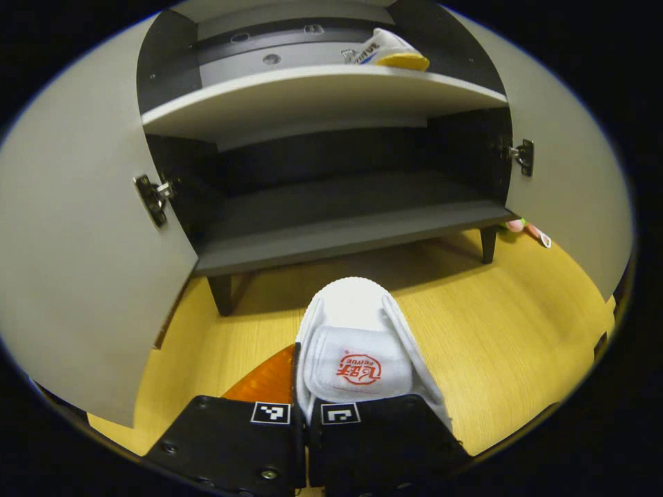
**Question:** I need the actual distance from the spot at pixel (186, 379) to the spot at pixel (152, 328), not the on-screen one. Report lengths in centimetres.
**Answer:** 14.9 cm

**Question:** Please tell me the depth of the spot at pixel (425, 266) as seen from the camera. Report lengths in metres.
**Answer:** 0.338 m

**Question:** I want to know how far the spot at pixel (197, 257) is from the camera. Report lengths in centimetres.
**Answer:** 23.3 cm

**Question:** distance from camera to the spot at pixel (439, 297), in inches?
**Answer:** 11.0 in

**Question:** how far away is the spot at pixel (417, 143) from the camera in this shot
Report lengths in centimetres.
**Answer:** 43.4 cm

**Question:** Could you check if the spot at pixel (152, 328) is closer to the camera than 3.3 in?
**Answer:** no

